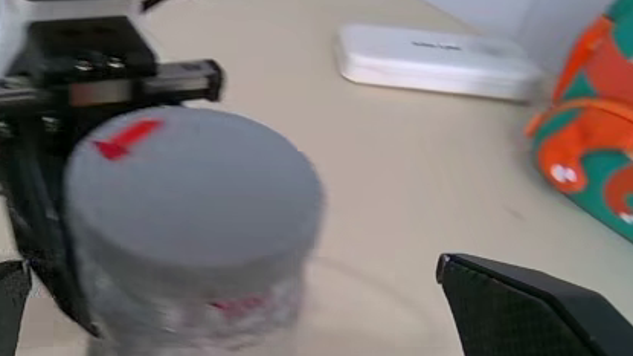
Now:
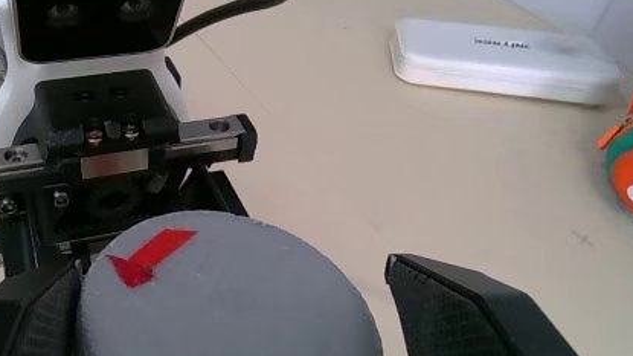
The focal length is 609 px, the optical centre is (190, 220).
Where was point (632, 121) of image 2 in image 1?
[553, 109]
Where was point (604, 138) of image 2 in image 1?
[530, 125]
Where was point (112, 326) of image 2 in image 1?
moved
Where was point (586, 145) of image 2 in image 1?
[515, 135]
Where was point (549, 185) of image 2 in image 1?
[484, 169]
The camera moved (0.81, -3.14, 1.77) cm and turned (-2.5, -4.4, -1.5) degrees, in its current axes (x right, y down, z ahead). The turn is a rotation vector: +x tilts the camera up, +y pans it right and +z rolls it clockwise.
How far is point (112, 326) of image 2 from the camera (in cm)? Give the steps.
In image 1: it moved, so can't triangulate
Depth ≈ 8.5 cm
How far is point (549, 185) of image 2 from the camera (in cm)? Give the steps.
In image 1: (484, 169)
Lens distortion: small
Without the rotation = (484, 169) rotated by (2.5, 4.4, 1.5) degrees = (547, 148)
Parallax in y = 148 - 185 = -37 px
Pixels from centre = 148 - 220 = -72 px
Depth = (focal length · move down - pixels from centre · move ahead) / parallax = (609 · (-3.14) - (-72) · 1.77) / (-37) = (-1912.26 - (-127.44)) / (-37) = -1784.82 / (-37) = 48.2 cm
